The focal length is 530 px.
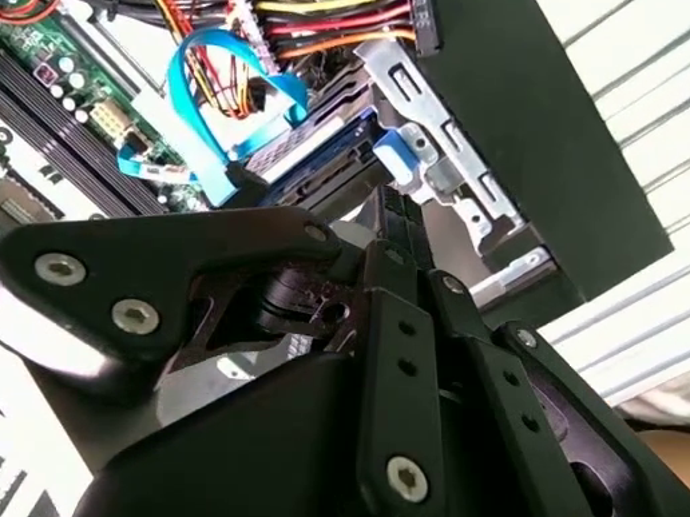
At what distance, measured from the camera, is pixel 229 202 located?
0.144 m

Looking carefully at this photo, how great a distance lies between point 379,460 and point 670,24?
344 millimetres

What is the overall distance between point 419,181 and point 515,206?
35 millimetres

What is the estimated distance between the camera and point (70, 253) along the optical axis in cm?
7.6

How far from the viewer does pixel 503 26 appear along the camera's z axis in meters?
0.147

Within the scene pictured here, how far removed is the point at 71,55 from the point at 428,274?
0.908ft

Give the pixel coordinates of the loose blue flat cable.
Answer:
[187, 106]

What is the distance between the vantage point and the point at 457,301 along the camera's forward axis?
12.3 cm

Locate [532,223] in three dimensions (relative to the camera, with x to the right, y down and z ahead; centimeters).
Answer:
(6.4, -1.2, 17.8)

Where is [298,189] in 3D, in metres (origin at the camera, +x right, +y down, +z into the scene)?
(-0.017, -0.026, 0.197)

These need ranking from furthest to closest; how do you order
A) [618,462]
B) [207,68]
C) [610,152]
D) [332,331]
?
1. [207,68]
2. [610,152]
3. [332,331]
4. [618,462]

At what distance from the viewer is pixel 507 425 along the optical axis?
8.2 centimetres

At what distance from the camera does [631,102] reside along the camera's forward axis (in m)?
0.329

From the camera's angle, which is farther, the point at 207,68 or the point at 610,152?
the point at 207,68

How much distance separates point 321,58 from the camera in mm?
286

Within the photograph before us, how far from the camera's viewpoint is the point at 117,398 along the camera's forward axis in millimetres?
70

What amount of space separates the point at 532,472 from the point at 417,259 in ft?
0.225
